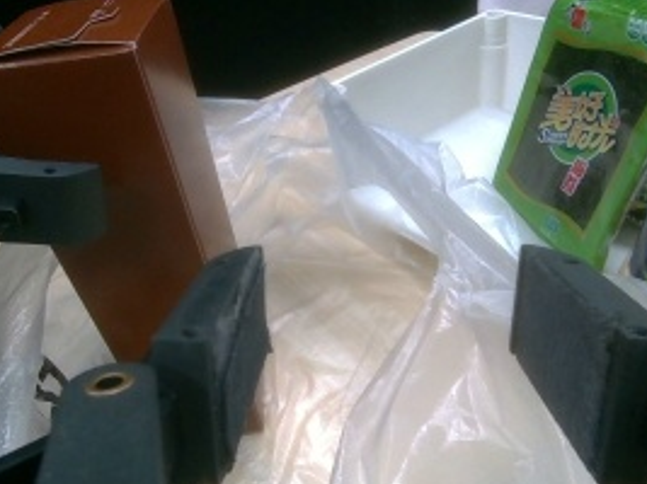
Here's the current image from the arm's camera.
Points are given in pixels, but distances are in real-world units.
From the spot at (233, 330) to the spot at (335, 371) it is 7.9 inches.
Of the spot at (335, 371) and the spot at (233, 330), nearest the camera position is the spot at (233, 330).
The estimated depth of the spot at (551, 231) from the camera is 12.0 inches.
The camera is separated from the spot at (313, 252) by 13.1 inches.
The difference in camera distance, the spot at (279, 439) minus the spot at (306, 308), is -2.4 inches.
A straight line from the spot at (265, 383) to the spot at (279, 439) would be 1.3 inches long.
